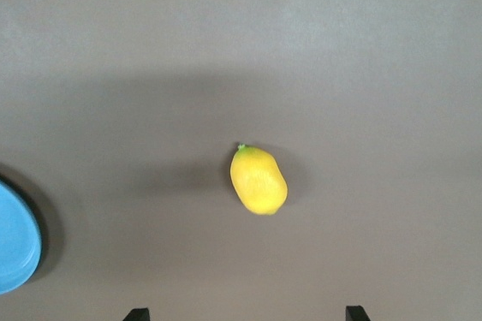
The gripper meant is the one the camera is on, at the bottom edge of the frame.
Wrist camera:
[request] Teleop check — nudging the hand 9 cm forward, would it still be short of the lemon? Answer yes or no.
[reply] yes
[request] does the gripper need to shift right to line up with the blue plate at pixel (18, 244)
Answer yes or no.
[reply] no
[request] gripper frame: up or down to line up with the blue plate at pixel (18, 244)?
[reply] down
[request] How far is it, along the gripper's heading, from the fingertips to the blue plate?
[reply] 28.3 cm
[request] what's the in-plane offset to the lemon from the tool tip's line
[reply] 0.1 cm to the right, 4.1 cm up
